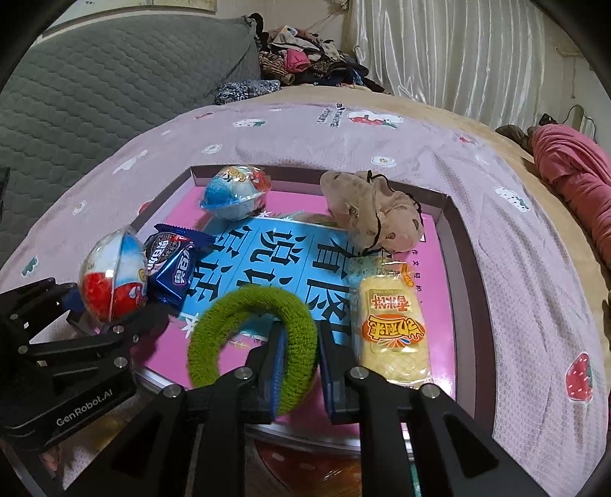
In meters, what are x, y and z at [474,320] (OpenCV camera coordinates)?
(0.119, 0.037, 0.129)

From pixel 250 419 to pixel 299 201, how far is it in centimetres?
21.1

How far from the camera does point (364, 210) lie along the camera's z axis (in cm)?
14.8

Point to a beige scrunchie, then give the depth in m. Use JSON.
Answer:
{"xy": [372, 210], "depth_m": 0.141}

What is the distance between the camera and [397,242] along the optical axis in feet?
0.519

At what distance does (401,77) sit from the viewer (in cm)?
145.0

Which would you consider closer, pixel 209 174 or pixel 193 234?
pixel 193 234

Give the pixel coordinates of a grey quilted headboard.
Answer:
(96, 95)

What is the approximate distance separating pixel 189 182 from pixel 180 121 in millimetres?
461

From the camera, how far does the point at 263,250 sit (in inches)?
7.61

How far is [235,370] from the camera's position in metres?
0.076

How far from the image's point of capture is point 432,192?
0.205 meters

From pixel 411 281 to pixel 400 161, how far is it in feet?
0.763

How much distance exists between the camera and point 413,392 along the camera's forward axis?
65 mm

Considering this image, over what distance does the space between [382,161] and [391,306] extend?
0.790 feet

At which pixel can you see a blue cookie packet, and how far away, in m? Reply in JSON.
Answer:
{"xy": [174, 264], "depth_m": 0.157}

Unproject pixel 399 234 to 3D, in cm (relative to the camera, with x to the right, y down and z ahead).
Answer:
(6.7, -2.3, 15.4)

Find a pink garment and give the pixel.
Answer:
(572, 179)

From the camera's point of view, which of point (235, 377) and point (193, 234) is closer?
point (235, 377)

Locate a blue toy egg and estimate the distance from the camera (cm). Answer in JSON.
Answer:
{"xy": [234, 194], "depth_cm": 18.9}

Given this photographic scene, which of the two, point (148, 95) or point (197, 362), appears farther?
point (148, 95)

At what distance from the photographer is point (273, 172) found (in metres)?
0.239

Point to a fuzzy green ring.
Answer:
(251, 340)
